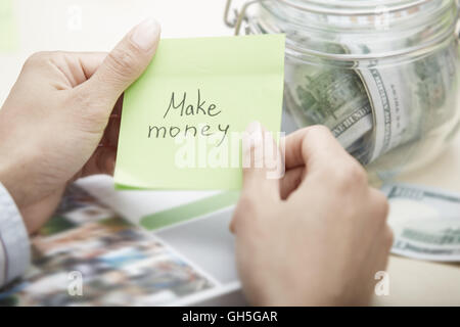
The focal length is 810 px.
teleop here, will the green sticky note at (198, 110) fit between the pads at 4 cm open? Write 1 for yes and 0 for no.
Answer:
0
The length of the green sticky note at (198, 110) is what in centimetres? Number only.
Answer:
10.5
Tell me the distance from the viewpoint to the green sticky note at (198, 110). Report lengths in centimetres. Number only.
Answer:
38.3
